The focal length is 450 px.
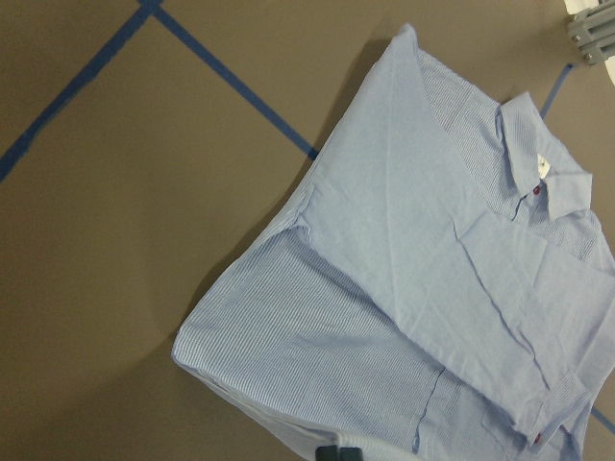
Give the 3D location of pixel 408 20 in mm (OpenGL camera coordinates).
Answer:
(106, 223, -467)

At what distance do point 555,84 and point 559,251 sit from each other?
21.5cm

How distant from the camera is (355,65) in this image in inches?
17.11

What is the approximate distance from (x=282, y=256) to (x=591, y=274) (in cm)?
44.2

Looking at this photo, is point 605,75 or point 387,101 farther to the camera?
point 605,75

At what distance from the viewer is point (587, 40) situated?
0.572 metres

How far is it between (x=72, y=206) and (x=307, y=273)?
19.5 centimetres

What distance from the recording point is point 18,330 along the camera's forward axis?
0.303 m

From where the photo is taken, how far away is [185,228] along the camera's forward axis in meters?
0.356

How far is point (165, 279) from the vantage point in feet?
1.143

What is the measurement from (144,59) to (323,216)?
194mm

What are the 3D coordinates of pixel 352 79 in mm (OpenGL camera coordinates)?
(43, 149, -433)

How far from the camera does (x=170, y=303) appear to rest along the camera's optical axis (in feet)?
1.145

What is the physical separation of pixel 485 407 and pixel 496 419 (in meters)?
0.021

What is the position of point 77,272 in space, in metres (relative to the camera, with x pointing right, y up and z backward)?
(-0.165, -0.028, -0.320)

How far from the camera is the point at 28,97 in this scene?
30.9 centimetres

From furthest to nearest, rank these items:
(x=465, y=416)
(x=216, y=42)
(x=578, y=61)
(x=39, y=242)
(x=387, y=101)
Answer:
(x=578, y=61) → (x=465, y=416) → (x=387, y=101) → (x=216, y=42) → (x=39, y=242)

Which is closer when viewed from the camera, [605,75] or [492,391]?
[492,391]

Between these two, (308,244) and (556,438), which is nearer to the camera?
(308,244)

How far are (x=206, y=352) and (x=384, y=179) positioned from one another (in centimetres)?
22.8

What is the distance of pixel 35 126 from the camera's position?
311mm

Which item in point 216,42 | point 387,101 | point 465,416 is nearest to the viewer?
point 216,42

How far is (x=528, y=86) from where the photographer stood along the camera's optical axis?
55.1 cm
